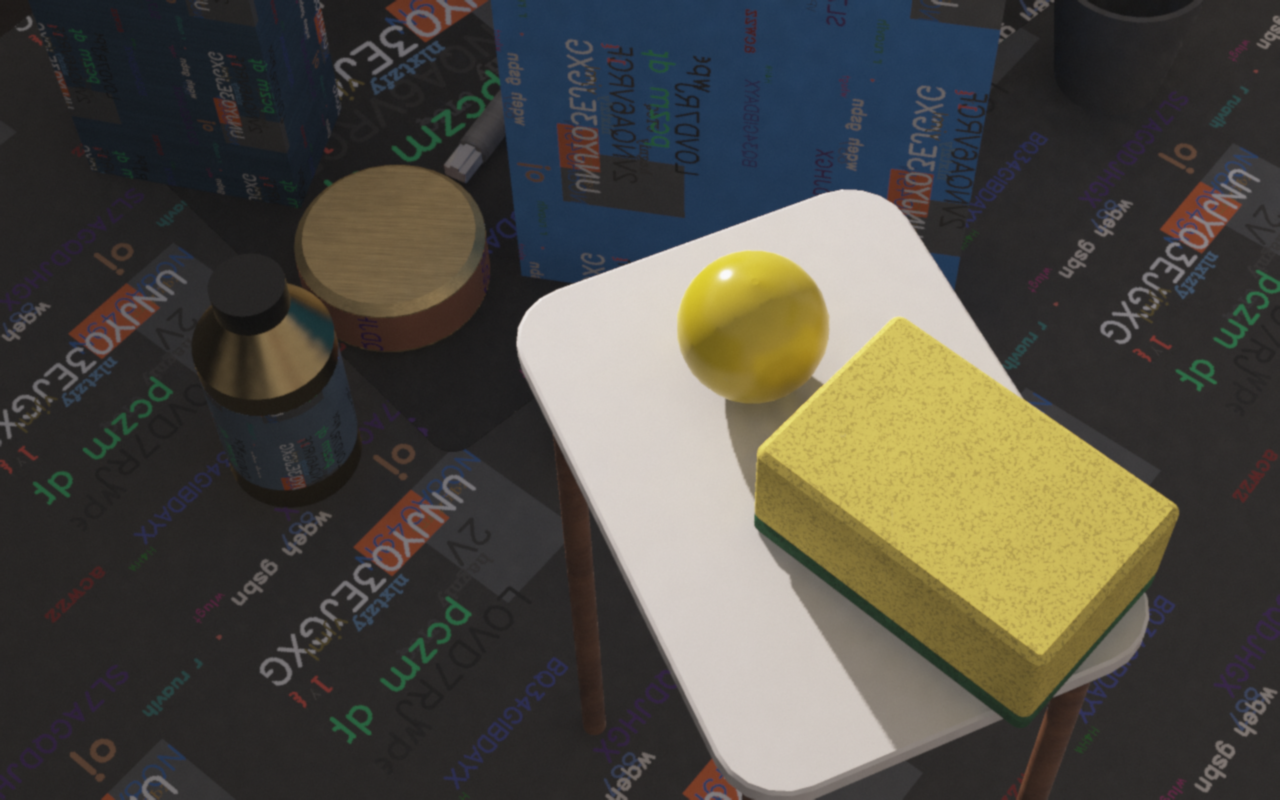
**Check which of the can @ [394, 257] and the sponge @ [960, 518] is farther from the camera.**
can

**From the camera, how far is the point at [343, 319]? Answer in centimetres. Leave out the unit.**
92.0

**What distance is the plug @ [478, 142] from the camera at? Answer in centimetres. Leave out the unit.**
98.5

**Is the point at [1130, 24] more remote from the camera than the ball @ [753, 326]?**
yep

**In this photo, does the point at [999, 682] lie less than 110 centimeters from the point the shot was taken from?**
yep

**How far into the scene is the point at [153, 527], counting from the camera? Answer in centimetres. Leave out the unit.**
89.2

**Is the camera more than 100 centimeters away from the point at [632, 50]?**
nope

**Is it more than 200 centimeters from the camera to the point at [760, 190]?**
nope

